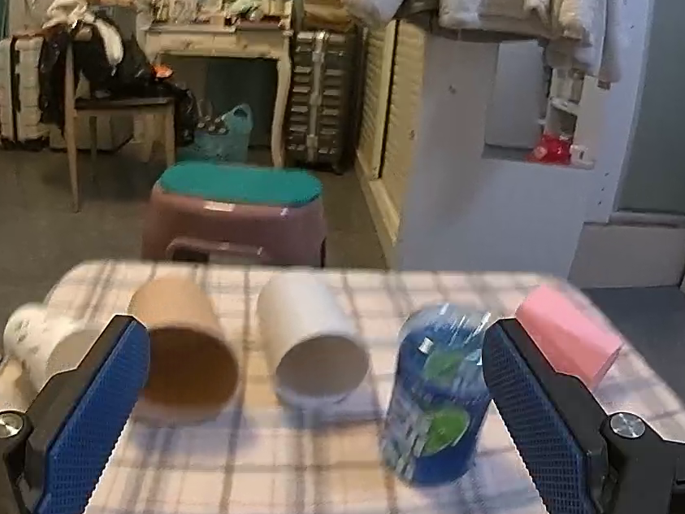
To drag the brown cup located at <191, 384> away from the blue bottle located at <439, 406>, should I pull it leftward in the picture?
Yes
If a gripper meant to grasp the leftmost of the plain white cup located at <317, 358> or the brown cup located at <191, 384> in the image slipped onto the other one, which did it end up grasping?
The plain white cup
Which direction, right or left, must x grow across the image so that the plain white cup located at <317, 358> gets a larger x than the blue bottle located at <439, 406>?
Left
